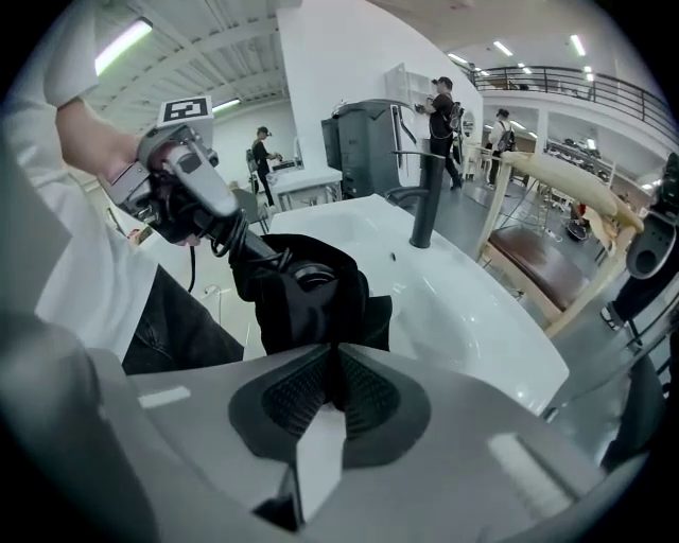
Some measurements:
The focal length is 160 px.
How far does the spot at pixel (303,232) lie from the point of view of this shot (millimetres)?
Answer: 522 mm
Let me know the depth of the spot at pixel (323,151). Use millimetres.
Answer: 1588 mm
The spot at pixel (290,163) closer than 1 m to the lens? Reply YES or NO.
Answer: NO
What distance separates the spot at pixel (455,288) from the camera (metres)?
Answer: 0.230 m
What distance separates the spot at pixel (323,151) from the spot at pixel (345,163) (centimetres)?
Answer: 32.7 cm
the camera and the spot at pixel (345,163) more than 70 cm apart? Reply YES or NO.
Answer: YES
